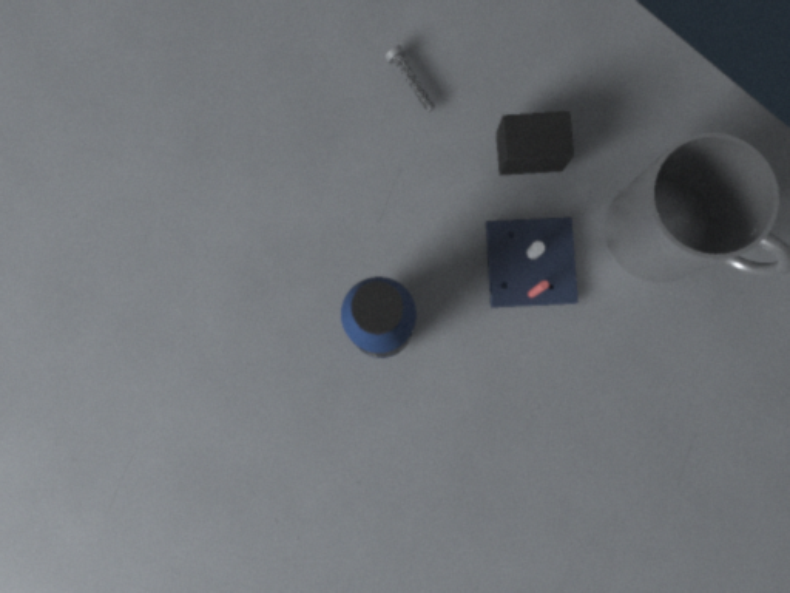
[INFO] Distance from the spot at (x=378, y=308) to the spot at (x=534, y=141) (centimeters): 19.0 cm
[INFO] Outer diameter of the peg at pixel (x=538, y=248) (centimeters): 0.9 cm
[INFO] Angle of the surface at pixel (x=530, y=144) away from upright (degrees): 90°
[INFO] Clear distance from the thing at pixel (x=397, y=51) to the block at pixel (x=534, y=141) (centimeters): 4.9 cm
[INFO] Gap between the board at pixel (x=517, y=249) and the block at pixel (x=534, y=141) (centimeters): 3.6 cm
